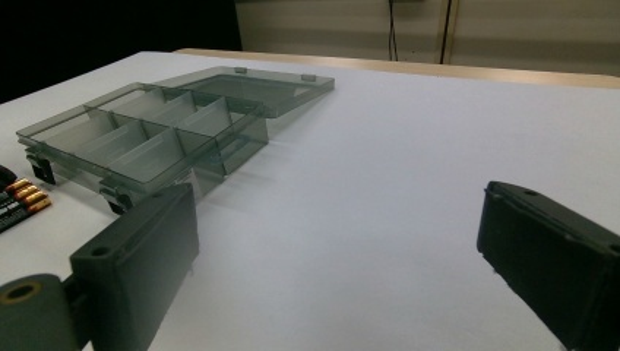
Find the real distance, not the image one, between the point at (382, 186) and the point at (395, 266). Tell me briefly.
Straight line: 2.9 inches.
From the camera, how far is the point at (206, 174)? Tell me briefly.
Roughly 9.7 inches from the viewpoint.
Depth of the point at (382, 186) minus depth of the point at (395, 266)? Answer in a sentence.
The point at (382, 186) sits 2.3 inches further back.
